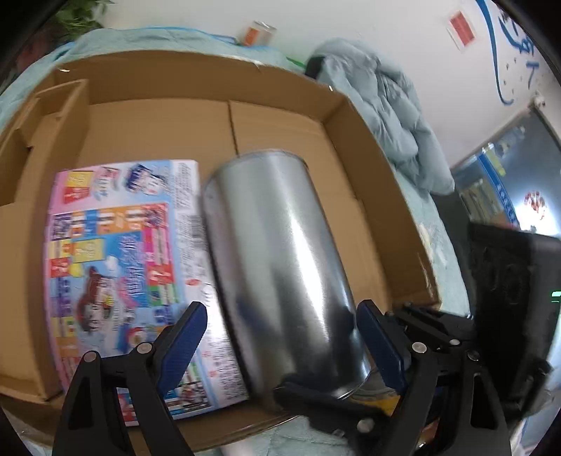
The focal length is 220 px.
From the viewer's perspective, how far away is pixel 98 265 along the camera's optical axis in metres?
0.097

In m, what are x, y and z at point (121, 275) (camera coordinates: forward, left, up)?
(0.104, 0.097, -0.019)

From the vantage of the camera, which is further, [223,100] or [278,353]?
[223,100]

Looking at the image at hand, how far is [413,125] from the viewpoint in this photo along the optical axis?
0.390 meters

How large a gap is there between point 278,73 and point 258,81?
1.16 inches

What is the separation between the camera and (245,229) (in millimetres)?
122

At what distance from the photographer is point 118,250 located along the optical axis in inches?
4.26

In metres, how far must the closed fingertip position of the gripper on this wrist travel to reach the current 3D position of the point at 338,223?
0.151

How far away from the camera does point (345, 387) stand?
0.329 feet

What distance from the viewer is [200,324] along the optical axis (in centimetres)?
10.0

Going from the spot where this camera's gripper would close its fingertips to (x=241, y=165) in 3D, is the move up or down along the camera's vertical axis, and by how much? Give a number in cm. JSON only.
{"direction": "up", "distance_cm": 8.4}

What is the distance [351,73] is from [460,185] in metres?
2.409

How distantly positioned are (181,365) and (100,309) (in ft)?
0.216

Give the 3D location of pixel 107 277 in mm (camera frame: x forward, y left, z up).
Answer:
(98, 104, -21)

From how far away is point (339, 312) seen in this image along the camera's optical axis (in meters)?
0.116

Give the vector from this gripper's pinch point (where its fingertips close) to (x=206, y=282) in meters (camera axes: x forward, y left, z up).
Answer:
(0.001, 0.047, 0.010)

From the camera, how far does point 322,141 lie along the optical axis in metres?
0.309

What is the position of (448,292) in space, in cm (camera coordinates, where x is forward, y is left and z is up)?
(38.2, -39.3, -11.5)

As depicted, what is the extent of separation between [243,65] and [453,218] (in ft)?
8.712

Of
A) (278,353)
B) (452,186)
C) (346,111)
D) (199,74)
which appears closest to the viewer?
(278,353)

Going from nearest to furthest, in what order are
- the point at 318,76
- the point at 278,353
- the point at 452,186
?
the point at 278,353, the point at 318,76, the point at 452,186

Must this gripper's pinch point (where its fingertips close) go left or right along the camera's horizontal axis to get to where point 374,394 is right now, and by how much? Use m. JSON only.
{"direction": "right", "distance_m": 0.073}

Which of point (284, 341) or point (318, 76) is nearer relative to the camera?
point (284, 341)

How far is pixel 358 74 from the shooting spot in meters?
0.327

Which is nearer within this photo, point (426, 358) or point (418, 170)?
point (426, 358)

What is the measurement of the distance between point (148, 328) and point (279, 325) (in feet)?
0.253
